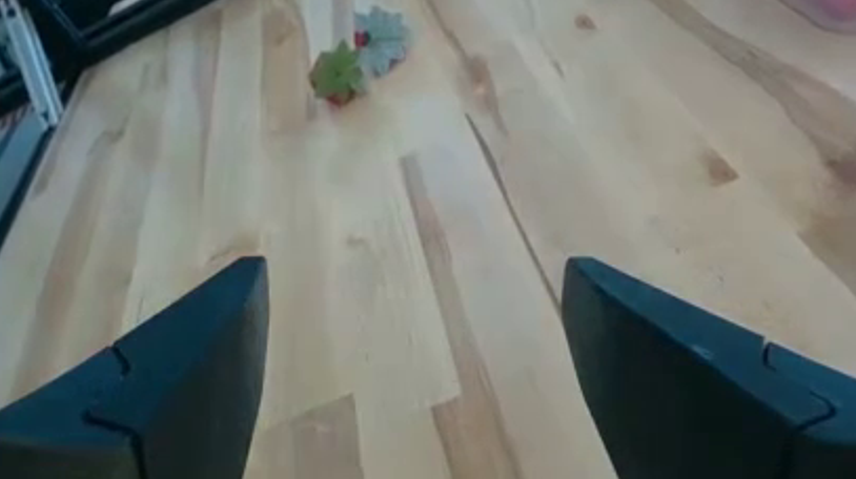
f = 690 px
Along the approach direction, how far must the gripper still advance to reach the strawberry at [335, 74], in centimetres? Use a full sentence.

The axial distance from the jaws to the strawberry at [335, 74] is 33.2 cm.

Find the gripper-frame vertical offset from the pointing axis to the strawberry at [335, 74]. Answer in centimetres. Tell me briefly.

The gripper should go 3.9 cm down.

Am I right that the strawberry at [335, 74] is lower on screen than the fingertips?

No.

